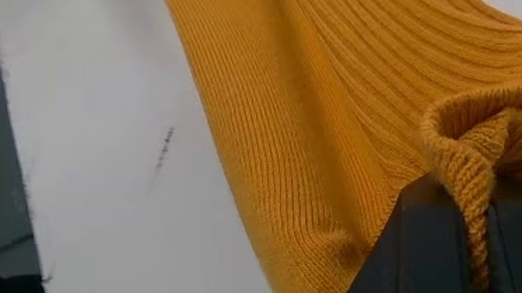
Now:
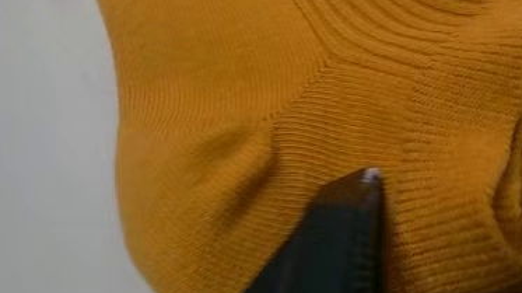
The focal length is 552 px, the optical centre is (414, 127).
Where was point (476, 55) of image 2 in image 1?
moved
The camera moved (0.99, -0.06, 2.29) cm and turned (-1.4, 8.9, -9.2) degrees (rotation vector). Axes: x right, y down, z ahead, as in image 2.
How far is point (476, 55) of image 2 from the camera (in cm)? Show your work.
Same point in image 1: it moved, so can't triangulate
Depth ≈ 10.5 cm
